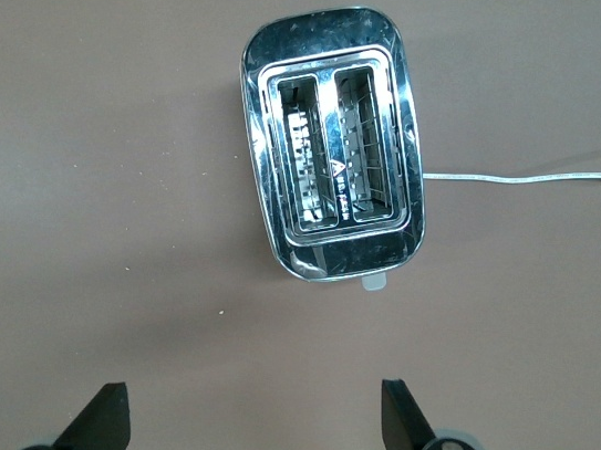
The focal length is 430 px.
The point at (521,110) vs the toaster at (333,143), which is nearer the lens? the toaster at (333,143)
Tell me how far into the scene the point at (479,216) sits, measured from the camera. Roughly is fine. 23 in
Taking 40 in as the threshold, is the point at (60,352) beyond it from the camera? no
camera distance: the point at (167,270) less than the point at (334,153)? no
Give the depth of the point at (276,436) relative to the camera. Roughly is fine. 25 in
Judging from the image, how far is the point at (167,270) from the toaster at (333,143)? Roughly is fine. 13 in
